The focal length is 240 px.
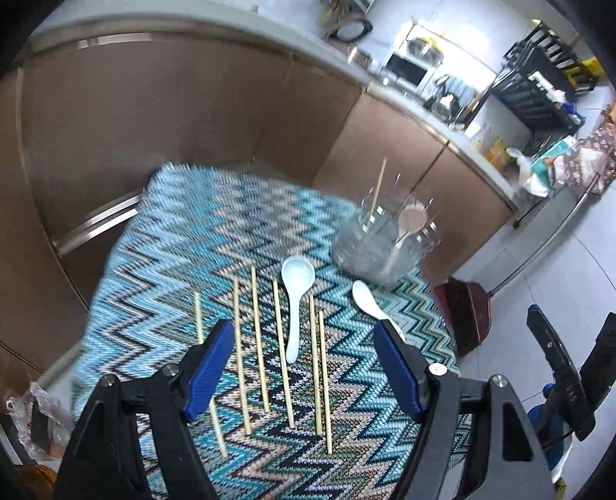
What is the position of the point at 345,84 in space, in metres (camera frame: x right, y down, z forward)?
(0.155, -0.662, 0.709)

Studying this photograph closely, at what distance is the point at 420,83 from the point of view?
1038 millimetres

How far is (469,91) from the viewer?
2.698ft

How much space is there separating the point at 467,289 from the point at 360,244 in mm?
680

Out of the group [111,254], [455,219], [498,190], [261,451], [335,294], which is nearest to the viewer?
[261,451]

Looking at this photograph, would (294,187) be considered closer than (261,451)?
No

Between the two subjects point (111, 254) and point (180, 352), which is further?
point (111, 254)

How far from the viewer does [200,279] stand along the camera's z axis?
28.4 cm

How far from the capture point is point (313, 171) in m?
1.134

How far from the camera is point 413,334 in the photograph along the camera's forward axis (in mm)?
372

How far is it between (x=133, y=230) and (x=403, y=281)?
49.5 cm

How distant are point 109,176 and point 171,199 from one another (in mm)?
130

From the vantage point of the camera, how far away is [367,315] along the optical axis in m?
0.357

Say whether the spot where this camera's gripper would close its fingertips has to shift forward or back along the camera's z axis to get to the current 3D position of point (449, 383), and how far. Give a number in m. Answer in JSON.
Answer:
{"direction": "back", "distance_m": 0.066}

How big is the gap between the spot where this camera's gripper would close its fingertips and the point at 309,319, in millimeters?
187

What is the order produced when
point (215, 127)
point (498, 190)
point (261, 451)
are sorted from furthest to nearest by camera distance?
point (498, 190) > point (215, 127) > point (261, 451)

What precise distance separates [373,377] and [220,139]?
555 millimetres

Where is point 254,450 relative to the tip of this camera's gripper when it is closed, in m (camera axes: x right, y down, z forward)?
(-0.051, 0.159, 0.047)

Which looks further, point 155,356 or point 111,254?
point 111,254

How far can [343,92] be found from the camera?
2.449ft

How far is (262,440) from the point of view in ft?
0.616

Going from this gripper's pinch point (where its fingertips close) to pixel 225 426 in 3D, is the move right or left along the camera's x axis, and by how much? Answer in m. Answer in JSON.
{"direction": "left", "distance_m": 0.079}

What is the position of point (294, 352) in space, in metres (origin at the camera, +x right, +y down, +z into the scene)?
(-0.012, 0.111, 0.265)

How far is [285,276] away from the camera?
0.326 meters

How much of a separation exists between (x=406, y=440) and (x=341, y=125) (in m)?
1.154

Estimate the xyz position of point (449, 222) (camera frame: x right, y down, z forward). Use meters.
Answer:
(0.692, -0.174, 0.971)

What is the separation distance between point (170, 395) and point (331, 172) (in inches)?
47.87
